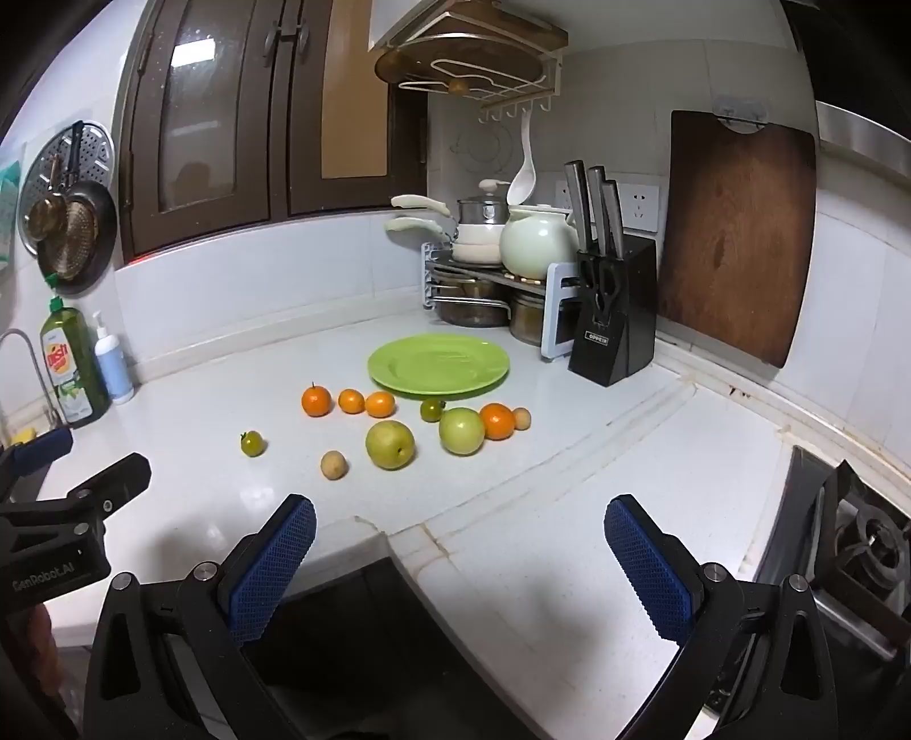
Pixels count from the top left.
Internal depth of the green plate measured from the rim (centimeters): 1.5 centimetres
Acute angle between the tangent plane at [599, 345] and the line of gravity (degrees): 7°
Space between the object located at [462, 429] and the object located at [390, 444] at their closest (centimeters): 3.0 centimetres
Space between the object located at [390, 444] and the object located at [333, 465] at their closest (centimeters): 2.4 centimetres
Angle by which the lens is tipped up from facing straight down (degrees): 64°
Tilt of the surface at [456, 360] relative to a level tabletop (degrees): 3°
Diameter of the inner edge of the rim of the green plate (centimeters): 19.3 centimetres
